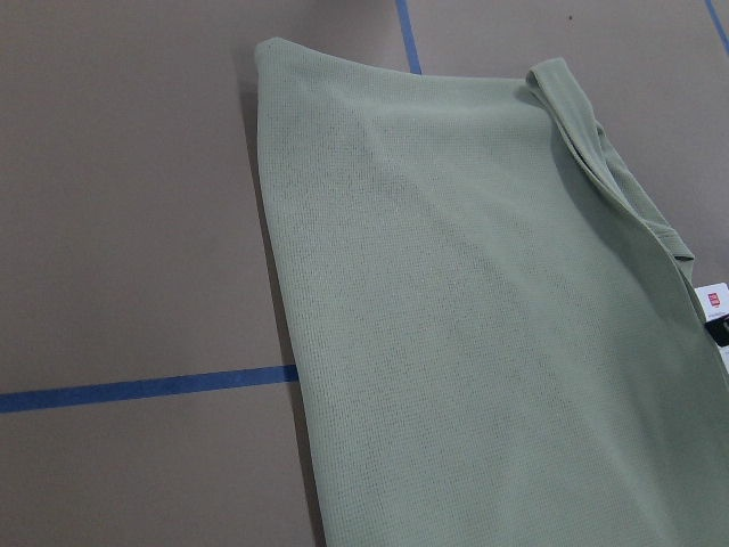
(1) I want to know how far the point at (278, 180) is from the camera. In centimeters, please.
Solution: 36.7
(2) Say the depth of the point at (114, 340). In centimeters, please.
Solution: 30.1
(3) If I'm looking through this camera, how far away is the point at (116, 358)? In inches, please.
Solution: 11.7
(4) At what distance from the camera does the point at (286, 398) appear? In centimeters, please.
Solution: 31.6
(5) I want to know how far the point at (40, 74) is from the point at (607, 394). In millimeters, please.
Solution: 444
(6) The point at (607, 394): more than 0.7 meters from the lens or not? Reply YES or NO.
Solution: NO
